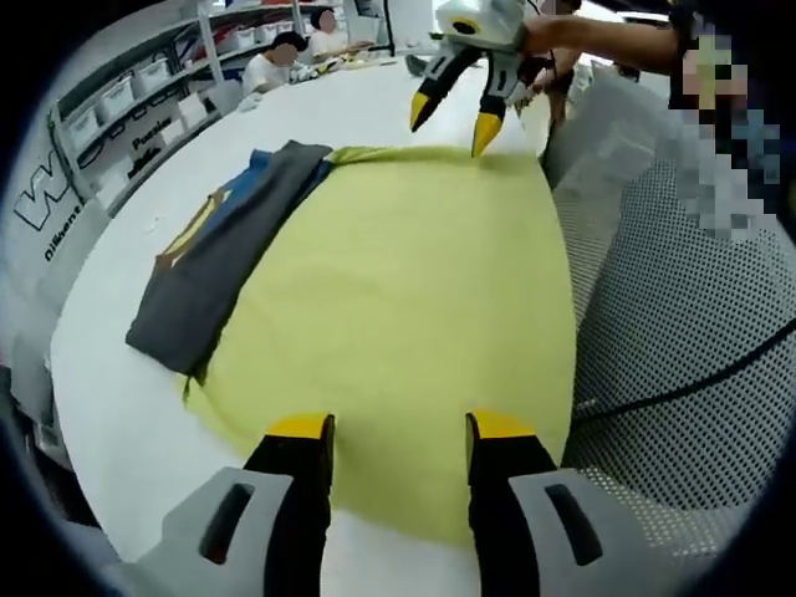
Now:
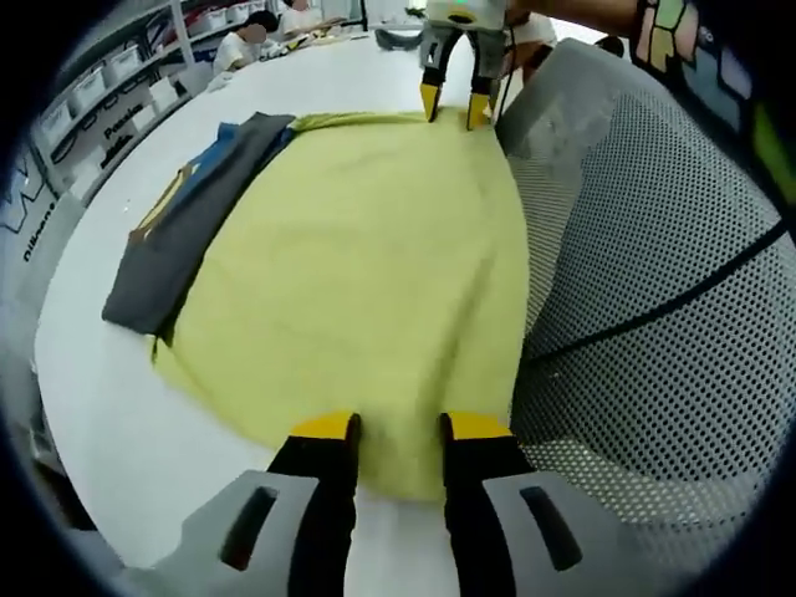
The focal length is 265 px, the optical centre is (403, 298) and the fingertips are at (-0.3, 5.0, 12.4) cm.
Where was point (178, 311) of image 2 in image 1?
[211, 351]
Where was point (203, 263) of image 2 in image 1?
[237, 302]
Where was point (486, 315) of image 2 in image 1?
[528, 354]
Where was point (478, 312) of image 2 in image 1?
[518, 352]
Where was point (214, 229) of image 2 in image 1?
[249, 266]
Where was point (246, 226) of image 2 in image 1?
[283, 265]
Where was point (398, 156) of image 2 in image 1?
[442, 199]
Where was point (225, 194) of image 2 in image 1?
[261, 228]
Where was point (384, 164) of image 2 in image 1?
[429, 208]
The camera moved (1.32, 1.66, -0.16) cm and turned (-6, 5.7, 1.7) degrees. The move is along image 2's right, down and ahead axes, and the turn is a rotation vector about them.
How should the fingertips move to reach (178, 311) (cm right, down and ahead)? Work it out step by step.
Match in image 1: (211, 351)
Lens distortion: too large to triangulate
Depth by eye ≈ 14.5 cm
Right of the camera ≈ -17.0 cm
Down from the camera ≈ 1.0 cm
From the fingertips = (right, down, depth) − fingertips = (-17.0, 1.0, 14.5) − (-0.3, 5.0, 12.4) = (-16.7, -4.0, 2.1) cm
Is that point where the fingertips would close? no
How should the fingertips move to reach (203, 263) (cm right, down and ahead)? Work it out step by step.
Match in image 1: (237, 302)
Lens distortion: too large to triangulate
Depth by eye ≈ 16.7 cm
Right of the camera ≈ -16.2 cm
Down from the camera ≈ -2.8 cm
From the fingertips = (right, down, depth) − fingertips = (-16.2, -2.8, 16.7) − (-0.3, 5.0, 12.4) = (-15.9, -7.8, 4.3) cm
Is that point where the fingertips would close? no
